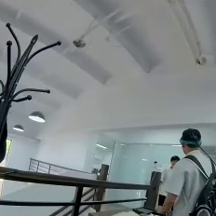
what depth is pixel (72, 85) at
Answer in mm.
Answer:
About 4739 millimeters from the camera.
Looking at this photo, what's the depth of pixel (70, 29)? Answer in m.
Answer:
Depth: 2.959 meters.
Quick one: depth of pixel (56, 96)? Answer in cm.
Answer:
Around 509.2 centimeters.
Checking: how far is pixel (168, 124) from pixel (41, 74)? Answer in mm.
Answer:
~3865 millimeters
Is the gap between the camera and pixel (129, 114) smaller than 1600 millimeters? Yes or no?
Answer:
no
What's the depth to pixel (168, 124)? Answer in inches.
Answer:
101.5 inches from the camera.
